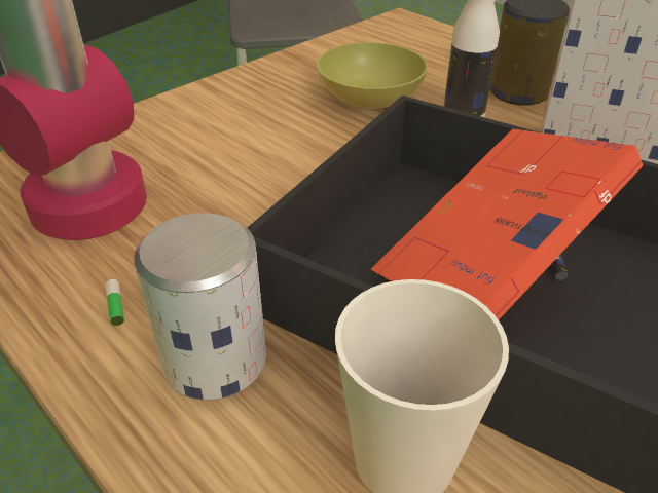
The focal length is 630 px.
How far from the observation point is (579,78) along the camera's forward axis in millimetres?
611

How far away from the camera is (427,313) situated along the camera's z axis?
14.38 inches

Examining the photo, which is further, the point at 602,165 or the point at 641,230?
the point at 641,230

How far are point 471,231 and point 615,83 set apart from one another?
0.260m

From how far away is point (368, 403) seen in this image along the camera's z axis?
30.5 cm

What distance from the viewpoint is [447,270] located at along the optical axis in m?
0.451

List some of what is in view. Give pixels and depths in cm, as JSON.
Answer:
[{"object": "can", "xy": [527, 49], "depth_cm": 71.3}, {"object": "book", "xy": [512, 216], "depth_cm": 45.5}, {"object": "battery", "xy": [114, 302], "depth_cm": 48.8}, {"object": "cup", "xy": [416, 365], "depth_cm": 38.8}]

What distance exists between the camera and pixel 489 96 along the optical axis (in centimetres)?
77.9

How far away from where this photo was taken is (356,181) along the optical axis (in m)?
0.576

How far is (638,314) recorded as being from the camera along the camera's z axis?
48.8 cm

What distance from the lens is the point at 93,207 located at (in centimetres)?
54.5

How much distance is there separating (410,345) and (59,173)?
1.134 ft

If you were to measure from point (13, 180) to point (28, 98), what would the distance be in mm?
187

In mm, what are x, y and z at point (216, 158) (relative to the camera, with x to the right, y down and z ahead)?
(-120, -93, 668)

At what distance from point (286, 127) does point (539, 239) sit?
376 millimetres

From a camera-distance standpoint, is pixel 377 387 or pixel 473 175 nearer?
pixel 377 387

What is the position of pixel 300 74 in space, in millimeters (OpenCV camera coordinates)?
(-37, -226, 827)

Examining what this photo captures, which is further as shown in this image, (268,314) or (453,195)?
(453,195)
